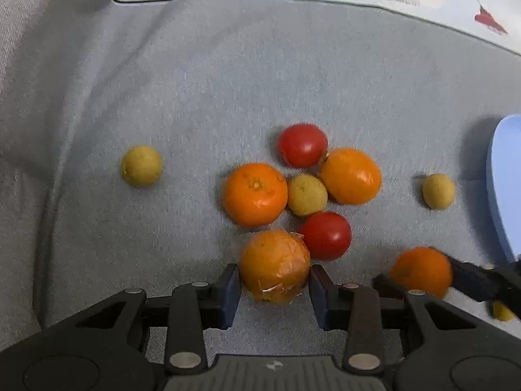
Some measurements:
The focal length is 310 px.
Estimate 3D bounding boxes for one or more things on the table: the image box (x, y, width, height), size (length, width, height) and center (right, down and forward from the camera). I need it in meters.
1. green olive: [121, 145, 41, 43], [0.026, 0.024, 0.021], [-0.076, -0.017, 0.187] m
2. green olive: [288, 174, 40, 43], [0.025, 0.024, 0.020], [0.029, 0.001, 0.193] m
3. red cherry tomato: [277, 123, 51, 45], [0.031, 0.028, 0.022], [0.027, -0.031, 0.202] m
4. green olive: [422, 174, 34, 36], [0.026, 0.025, 0.018], [0.136, -0.001, 0.207] m

